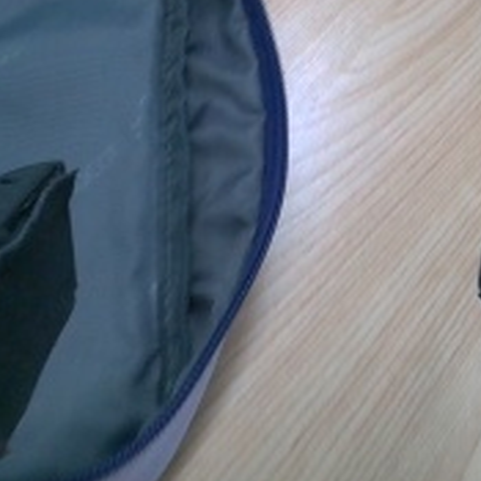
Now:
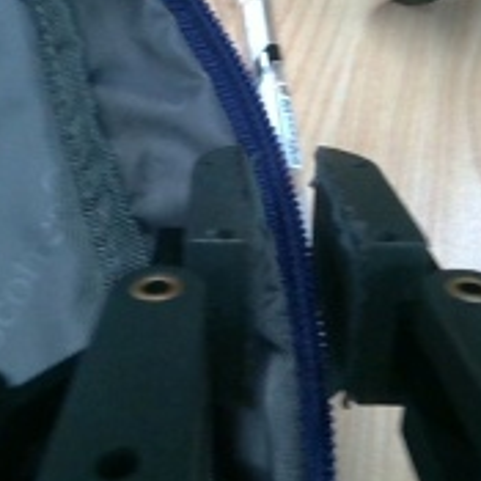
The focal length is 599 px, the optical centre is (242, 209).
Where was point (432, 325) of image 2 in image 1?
on the gripper
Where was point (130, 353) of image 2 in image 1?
on the gripper
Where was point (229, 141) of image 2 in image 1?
moved
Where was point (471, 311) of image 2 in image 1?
on the gripper
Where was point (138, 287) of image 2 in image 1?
on the gripper
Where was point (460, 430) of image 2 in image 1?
on the gripper
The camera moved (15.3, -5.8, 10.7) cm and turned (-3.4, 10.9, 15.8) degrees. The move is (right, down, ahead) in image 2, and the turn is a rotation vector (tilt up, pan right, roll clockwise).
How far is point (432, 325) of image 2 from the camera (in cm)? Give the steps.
Same point in image 1: it moves with the camera, so can't triangulate
Estimated depth ≈ 7.2 cm
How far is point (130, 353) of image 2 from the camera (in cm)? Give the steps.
Same point in image 1: it moves with the camera, so can't triangulate
Estimated depth ≈ 6.4 cm
